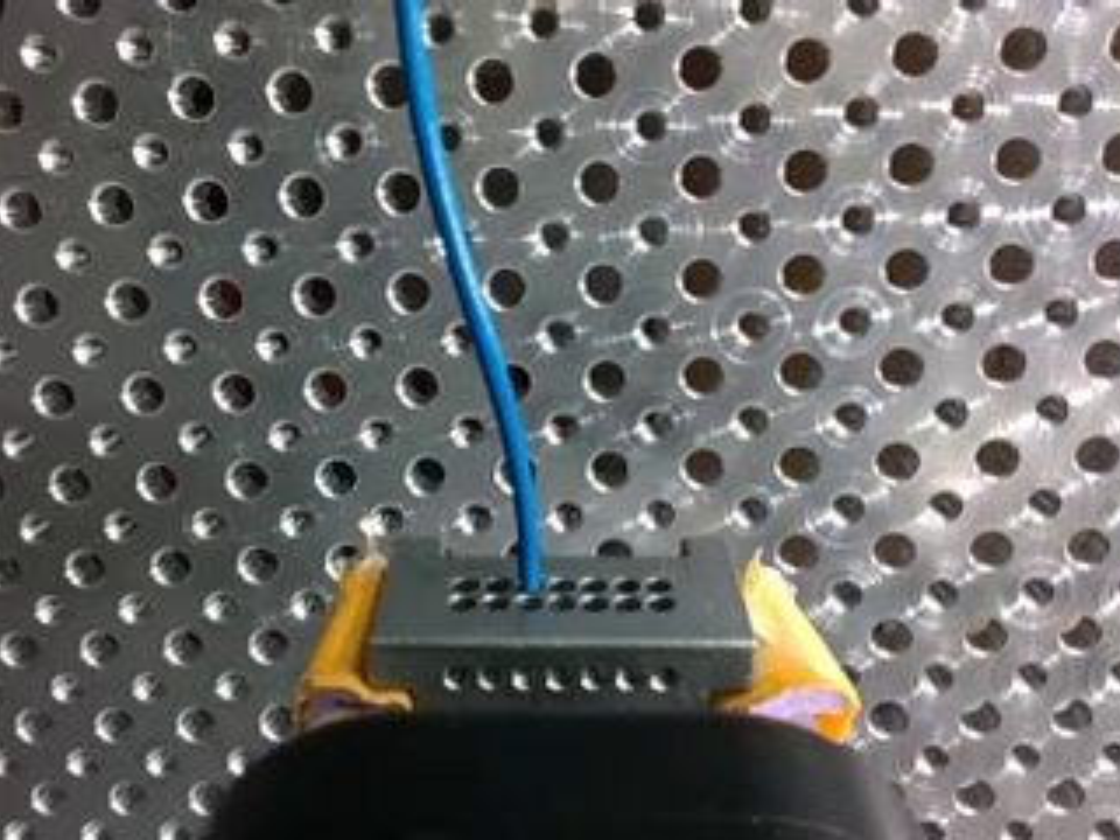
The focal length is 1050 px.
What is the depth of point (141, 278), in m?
0.222
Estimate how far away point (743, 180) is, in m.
0.208
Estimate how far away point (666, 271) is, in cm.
21.4
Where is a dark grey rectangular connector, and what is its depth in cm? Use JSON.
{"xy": [631, 638], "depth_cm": 11.0}
